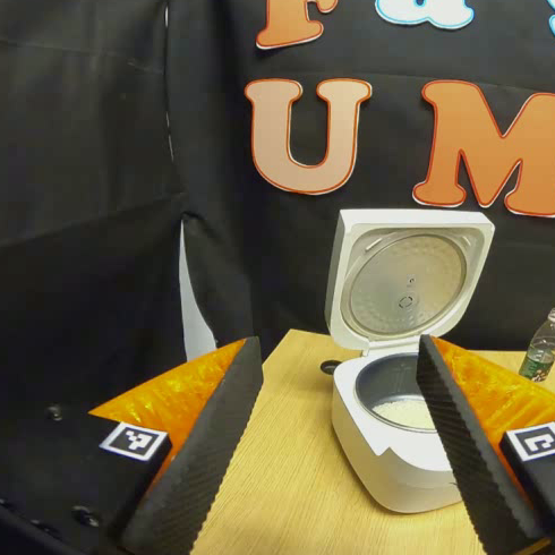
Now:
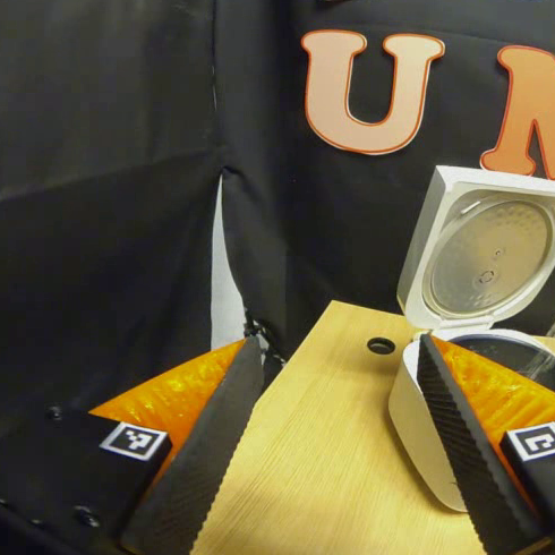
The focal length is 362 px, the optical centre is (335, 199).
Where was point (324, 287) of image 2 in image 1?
[286, 316]
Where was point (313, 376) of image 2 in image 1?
[268, 395]
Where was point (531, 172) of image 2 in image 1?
[461, 200]
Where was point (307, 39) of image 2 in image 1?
[249, 88]
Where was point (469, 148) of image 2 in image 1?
[403, 182]
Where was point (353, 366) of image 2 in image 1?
[306, 386]
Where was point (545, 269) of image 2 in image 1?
[466, 290]
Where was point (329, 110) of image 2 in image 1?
[272, 155]
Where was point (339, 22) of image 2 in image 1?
[277, 70]
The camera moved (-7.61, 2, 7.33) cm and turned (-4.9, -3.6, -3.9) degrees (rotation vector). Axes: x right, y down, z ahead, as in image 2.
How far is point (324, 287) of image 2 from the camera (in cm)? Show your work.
Same point in image 1: (286, 316)
Lens distortion: too large to triangulate
Depth by eye ~ 102.1 cm
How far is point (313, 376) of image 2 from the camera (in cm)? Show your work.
Same point in image 1: (268, 395)
Lens distortion: too large to triangulate
Depth by eye ~ 56.4 cm
